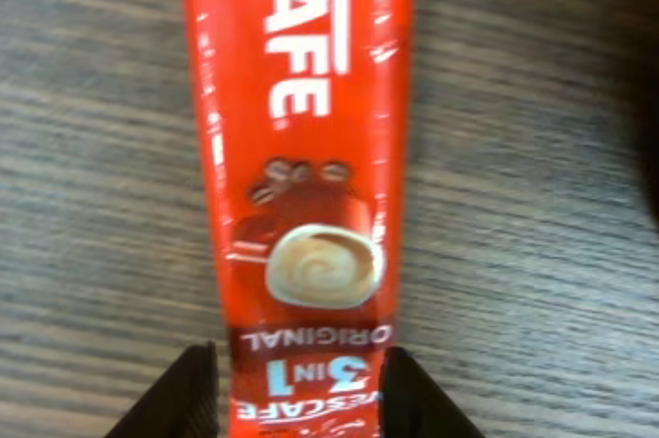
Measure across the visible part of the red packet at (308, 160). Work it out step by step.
Physical span ≈ 2.8 cm
Opposite edges: (203, 160), (402, 160)
Span in pixels = 402 - 203 = 199 px
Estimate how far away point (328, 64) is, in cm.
7.5
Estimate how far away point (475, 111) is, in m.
0.091
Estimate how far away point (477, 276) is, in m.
0.104
